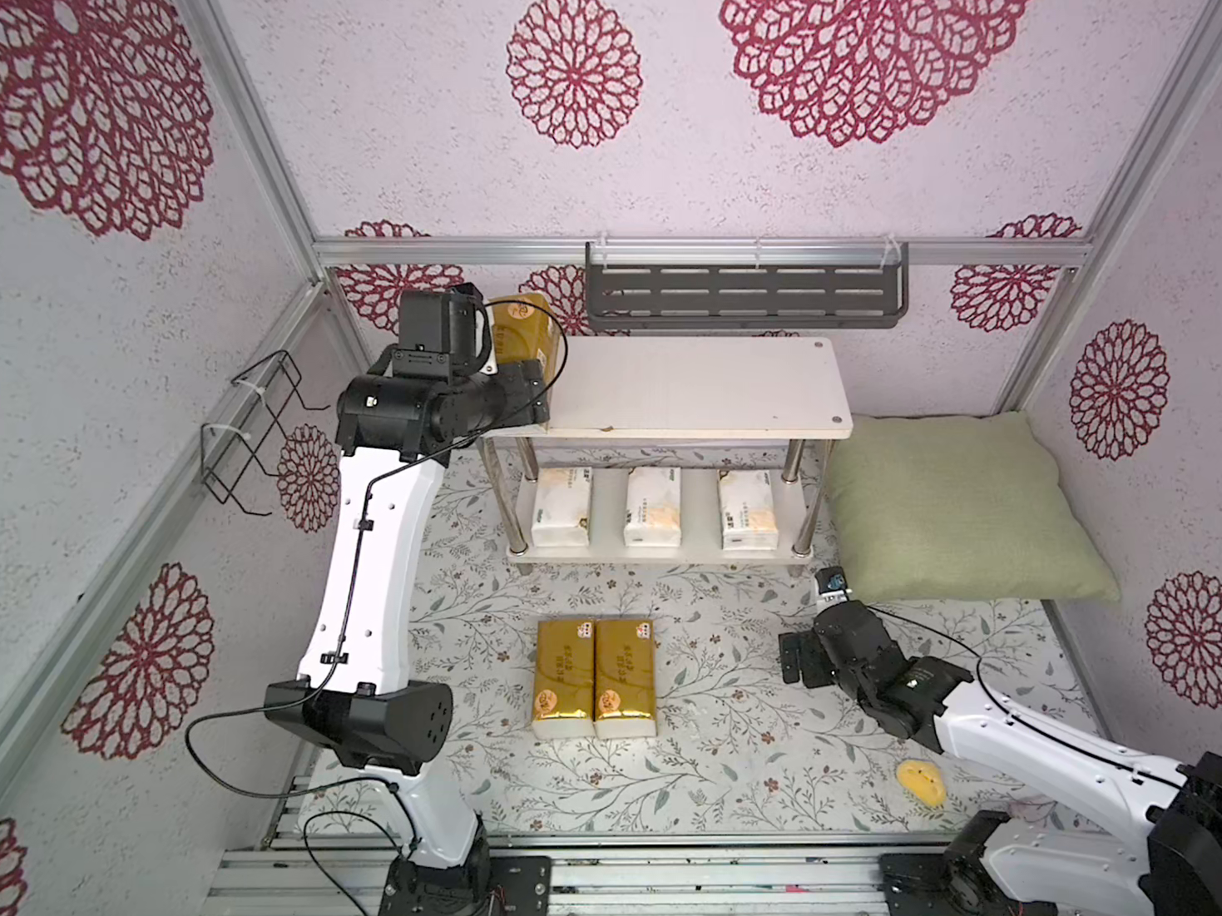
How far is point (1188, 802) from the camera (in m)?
0.450
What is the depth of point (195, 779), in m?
0.465
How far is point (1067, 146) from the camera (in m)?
0.861
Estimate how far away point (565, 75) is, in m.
0.786
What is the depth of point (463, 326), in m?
0.538
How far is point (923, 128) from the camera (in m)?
0.844
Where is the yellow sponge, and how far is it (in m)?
(924, 779), 0.819 m
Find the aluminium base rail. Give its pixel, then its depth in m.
(994, 891), 0.644 m
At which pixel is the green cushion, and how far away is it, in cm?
(922, 508), 98.4 cm
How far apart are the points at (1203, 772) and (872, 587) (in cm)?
50.6
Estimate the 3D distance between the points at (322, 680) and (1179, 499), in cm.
101.0
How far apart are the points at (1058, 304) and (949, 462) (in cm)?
31.4
